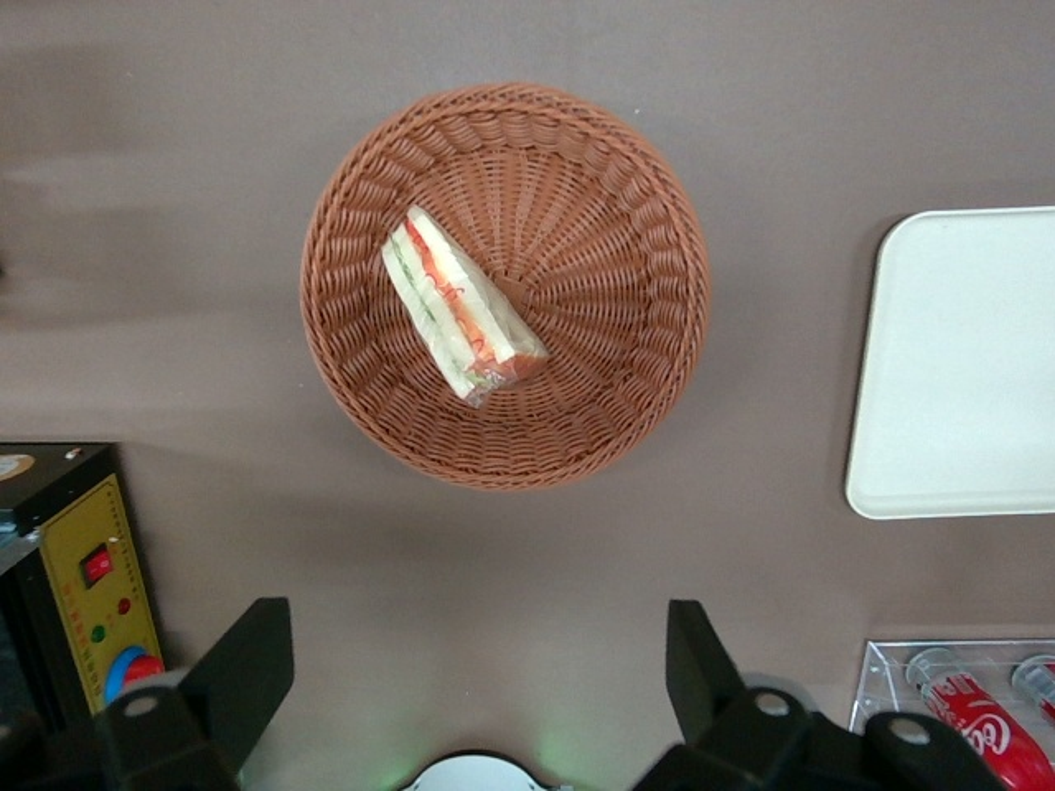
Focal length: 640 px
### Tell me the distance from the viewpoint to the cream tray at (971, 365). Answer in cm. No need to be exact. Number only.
53

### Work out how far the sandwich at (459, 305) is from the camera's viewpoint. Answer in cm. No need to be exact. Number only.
42

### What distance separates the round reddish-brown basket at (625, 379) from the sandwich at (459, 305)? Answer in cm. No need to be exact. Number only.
16

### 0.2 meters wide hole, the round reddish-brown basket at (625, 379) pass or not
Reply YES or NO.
NO

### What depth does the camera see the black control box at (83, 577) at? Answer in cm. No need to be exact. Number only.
51

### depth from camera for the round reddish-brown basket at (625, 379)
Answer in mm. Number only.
513

